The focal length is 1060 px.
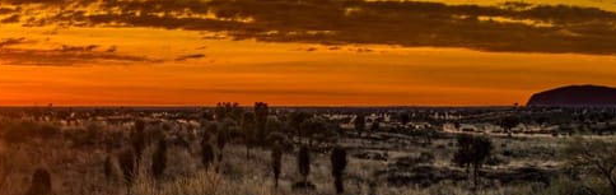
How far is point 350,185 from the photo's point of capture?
4001cm

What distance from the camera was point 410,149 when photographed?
64.0m

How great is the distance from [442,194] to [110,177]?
1166cm

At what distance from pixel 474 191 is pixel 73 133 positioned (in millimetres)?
26665

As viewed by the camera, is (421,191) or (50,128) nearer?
(421,191)

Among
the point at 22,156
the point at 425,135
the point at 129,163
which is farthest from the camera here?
the point at 425,135

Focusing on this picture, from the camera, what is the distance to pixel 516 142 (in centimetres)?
7380

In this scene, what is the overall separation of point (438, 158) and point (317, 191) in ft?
71.9

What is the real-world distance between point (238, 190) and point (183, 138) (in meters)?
49.9

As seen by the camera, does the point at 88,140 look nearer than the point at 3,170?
No

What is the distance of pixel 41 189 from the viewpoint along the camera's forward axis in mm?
26329

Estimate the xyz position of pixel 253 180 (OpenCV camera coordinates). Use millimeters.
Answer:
(-620, 941, 12152)

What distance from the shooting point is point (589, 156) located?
53.5 feet

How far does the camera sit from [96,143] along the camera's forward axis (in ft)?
176

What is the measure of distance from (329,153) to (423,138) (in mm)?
20819

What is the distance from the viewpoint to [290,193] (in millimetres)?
36040

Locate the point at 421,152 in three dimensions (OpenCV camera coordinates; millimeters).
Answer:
(6244, 3040, 60987)

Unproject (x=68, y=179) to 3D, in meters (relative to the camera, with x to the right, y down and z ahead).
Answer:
(-8.60, 2.95, 37.60)

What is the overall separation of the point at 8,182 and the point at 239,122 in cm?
4023

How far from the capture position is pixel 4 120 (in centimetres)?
6776

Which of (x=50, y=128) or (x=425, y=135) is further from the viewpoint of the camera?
(x=425, y=135)

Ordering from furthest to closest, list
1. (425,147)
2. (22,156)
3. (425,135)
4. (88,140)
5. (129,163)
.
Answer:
(425,135), (425,147), (88,140), (22,156), (129,163)

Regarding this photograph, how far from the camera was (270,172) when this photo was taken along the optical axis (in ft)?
148
